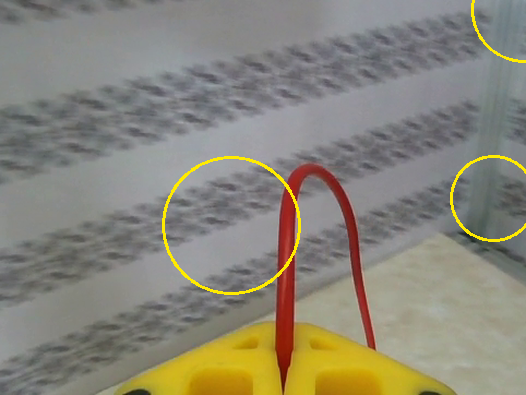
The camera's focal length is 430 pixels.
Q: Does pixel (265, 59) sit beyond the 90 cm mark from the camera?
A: no
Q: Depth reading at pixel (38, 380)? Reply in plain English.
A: 51.6 cm or so.
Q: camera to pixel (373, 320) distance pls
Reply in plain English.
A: It's roughly 60.3 cm from the lens.
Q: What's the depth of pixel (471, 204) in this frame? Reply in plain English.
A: Estimated at 75.7 cm.
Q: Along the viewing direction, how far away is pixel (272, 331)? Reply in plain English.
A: The camera is 8.6 cm from pixel (272, 331).
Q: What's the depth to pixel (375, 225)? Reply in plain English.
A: The camera is 67.4 cm from pixel (375, 225).
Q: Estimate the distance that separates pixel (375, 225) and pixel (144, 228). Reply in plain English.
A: ~35.9 cm
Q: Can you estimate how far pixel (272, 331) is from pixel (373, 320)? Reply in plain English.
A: Close to 55.9 cm.
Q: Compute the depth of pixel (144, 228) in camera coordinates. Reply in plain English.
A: 50.0 cm from the camera.
